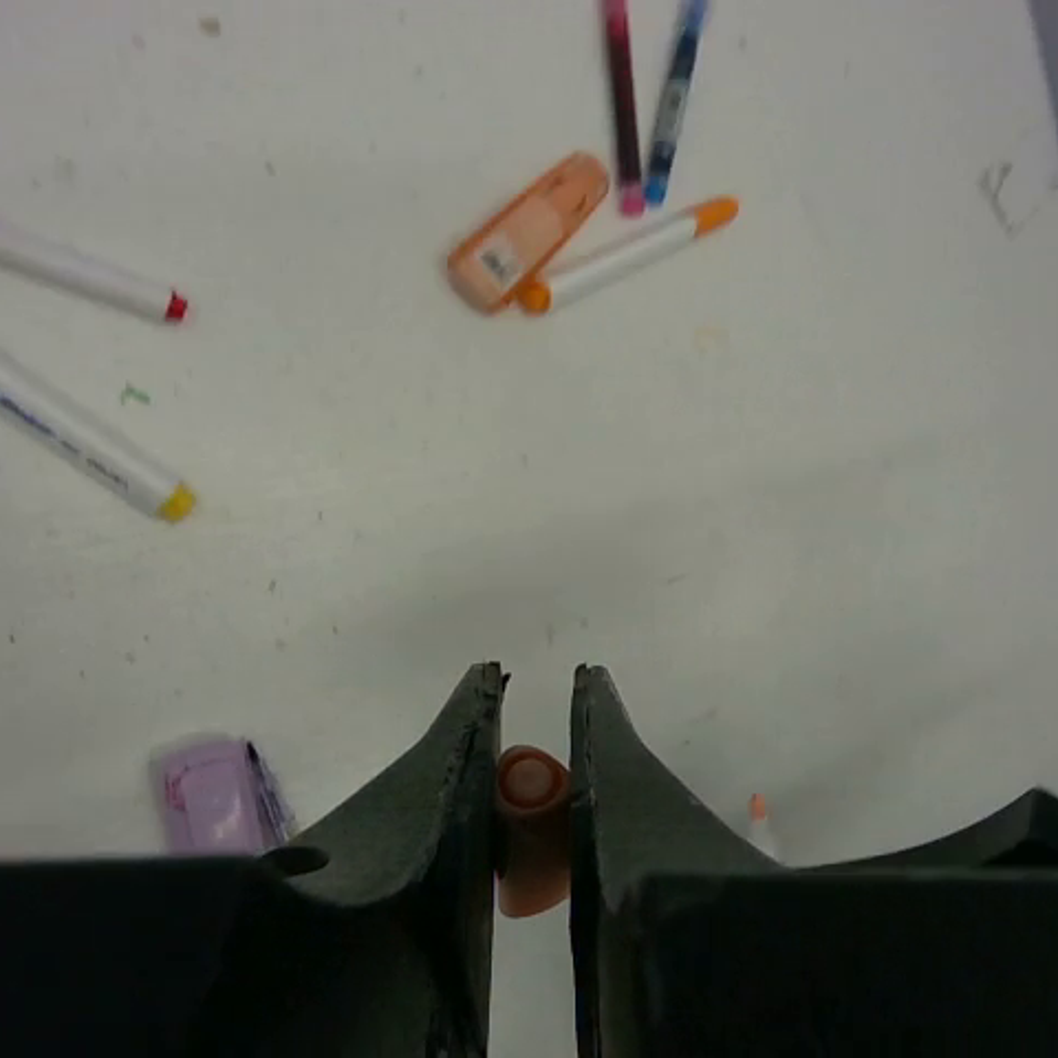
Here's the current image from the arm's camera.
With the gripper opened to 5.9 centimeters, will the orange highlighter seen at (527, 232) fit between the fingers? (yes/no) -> yes
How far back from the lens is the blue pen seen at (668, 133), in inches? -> around 14.5 inches
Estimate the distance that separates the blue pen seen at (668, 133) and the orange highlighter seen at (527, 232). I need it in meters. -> around 0.098 meters
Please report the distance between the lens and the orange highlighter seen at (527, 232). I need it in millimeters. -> around 318 millimeters
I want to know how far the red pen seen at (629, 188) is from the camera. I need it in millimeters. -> around 357 millimeters
